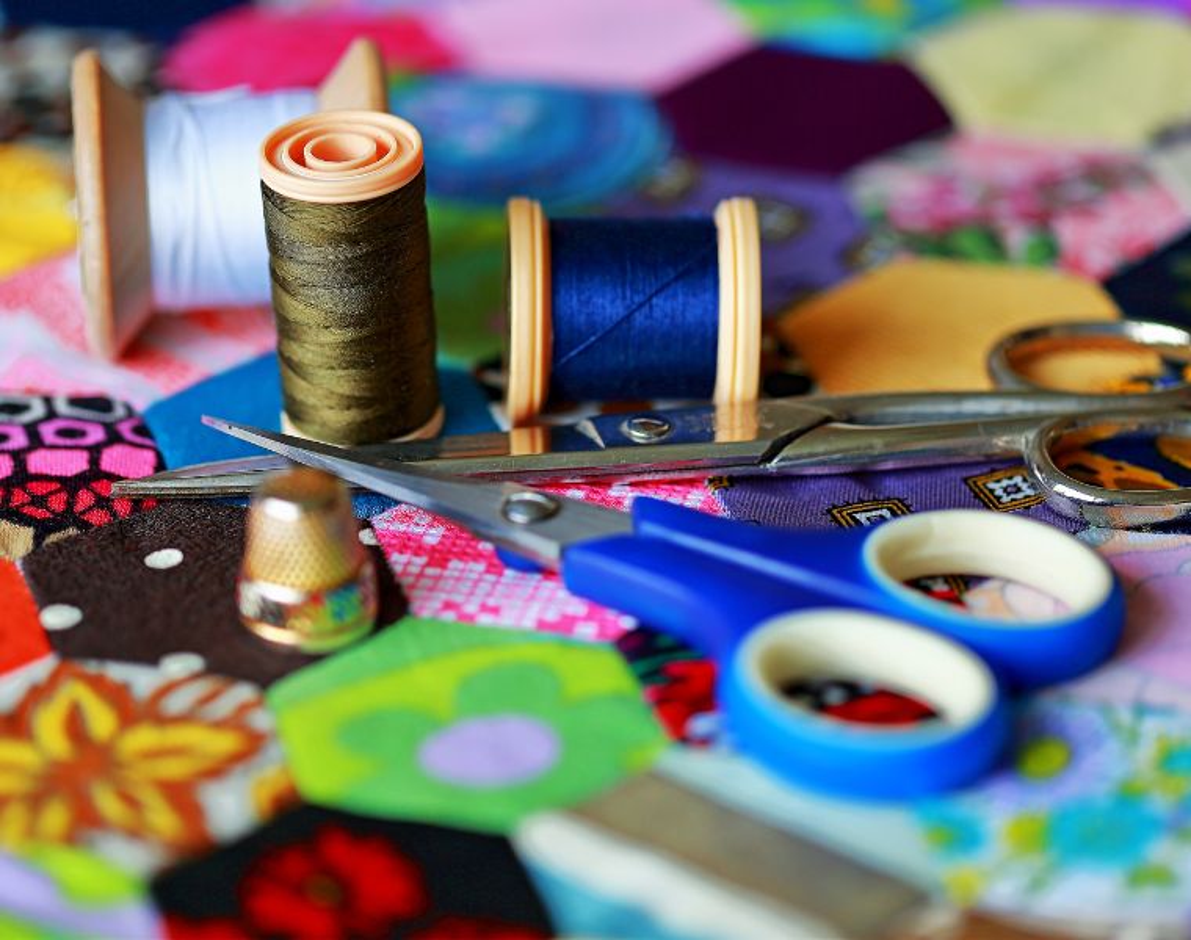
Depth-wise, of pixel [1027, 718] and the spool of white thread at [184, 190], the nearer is pixel [1027, 718].
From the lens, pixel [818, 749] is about 28.9cm away.
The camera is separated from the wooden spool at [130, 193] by 37.7cm.
